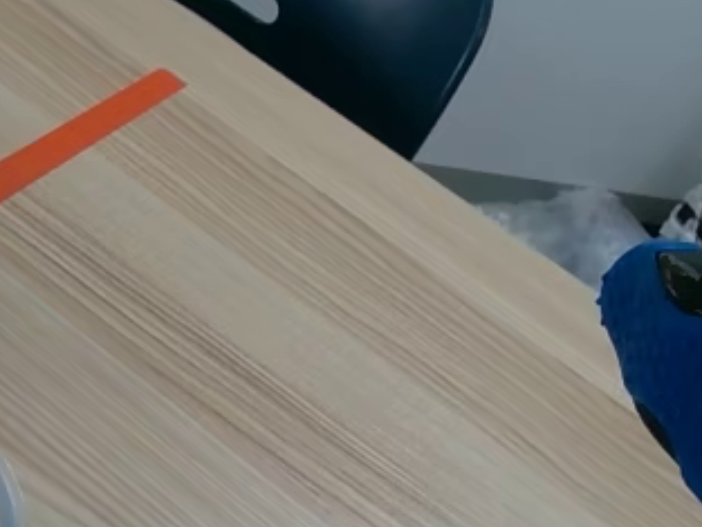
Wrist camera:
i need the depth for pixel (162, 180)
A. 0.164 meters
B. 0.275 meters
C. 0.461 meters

C

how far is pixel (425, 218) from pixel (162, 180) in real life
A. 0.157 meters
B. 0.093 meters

A

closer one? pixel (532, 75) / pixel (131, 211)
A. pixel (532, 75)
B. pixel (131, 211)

B

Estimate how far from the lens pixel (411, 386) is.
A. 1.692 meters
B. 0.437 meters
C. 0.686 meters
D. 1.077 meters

B

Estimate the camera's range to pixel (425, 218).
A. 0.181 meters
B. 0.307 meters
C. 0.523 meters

C

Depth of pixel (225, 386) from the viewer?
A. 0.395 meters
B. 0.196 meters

A

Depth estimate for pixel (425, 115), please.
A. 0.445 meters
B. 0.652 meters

B

